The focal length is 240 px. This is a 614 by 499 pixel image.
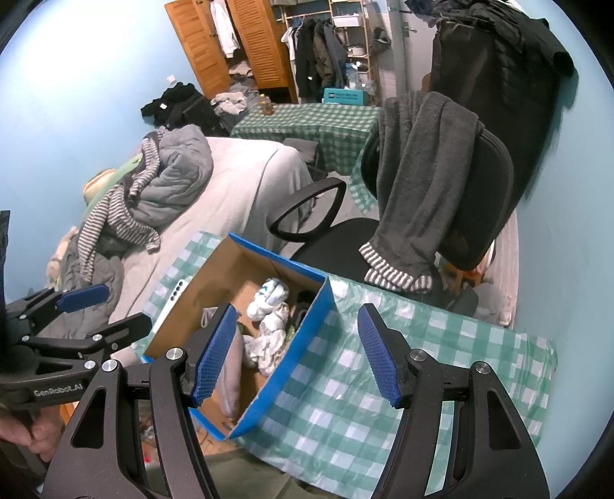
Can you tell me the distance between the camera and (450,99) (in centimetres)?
39.1

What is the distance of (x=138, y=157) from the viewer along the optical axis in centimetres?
126.0

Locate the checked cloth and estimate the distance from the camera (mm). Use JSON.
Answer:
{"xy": [455, 343], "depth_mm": 332}

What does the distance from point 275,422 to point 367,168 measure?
26.70 inches

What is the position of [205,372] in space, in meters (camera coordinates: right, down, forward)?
(-0.036, 0.049, 0.080)

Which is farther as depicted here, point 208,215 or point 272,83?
point 272,83

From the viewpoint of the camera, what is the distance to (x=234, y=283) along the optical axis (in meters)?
0.50

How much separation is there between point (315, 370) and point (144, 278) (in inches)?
36.75

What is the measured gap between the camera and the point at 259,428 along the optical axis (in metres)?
0.33

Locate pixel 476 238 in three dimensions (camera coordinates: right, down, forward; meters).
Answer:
(0.411, -0.025, 0.428)

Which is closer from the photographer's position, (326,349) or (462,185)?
(326,349)

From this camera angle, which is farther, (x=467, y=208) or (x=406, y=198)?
(x=406, y=198)

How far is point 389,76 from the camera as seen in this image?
5.612 feet

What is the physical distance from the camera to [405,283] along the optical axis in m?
0.61

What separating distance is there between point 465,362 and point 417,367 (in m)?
0.38

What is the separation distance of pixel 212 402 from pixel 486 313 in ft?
2.71

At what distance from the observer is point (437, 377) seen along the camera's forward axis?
66 millimetres

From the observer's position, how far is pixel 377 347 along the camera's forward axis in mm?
96
